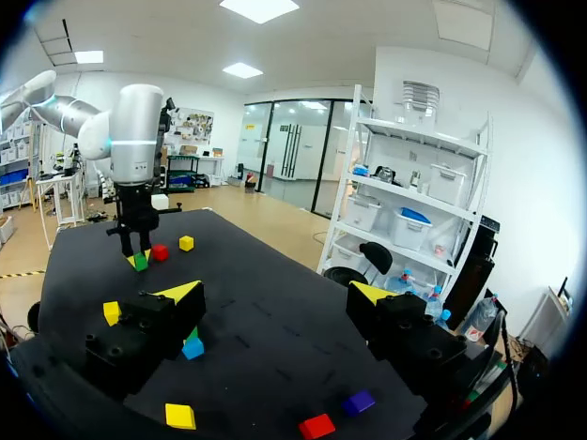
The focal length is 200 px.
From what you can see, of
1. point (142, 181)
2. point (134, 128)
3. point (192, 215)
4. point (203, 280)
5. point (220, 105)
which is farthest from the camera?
point (220, 105)

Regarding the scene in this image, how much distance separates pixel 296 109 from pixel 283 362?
421.0 centimetres

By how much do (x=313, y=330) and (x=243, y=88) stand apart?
5110 millimetres

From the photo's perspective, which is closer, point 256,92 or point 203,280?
point 203,280

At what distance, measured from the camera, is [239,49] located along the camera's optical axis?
7.348 ft

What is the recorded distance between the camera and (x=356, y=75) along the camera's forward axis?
2.56 metres

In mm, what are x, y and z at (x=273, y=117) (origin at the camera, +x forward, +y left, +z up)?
(4019, 419, 2296)

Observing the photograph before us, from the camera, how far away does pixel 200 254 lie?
49.1 centimetres

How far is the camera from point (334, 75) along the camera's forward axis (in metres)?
2.77

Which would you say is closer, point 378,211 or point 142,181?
point 142,181

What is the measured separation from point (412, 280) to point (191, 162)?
439.6 cm

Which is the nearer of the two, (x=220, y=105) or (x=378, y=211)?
(x=378, y=211)

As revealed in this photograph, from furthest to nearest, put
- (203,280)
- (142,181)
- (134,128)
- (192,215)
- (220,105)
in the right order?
(220,105) → (192,215) → (203,280) → (142,181) → (134,128)

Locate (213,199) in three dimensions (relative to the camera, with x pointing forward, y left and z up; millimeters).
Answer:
(3488, 1487, 383)

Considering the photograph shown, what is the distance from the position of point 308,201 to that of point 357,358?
3.64 meters

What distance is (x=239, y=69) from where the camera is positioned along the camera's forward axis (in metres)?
2.97

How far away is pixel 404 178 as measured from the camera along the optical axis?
1618 millimetres

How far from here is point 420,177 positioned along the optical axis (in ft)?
4.13

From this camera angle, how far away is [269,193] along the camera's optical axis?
442.3 cm

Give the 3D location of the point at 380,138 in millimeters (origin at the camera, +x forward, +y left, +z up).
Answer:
(1691, -865, 788)

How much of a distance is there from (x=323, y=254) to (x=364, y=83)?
9.604 feet

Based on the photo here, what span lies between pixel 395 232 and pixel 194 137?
169.64 inches

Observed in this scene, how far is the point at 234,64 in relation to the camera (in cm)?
273.8
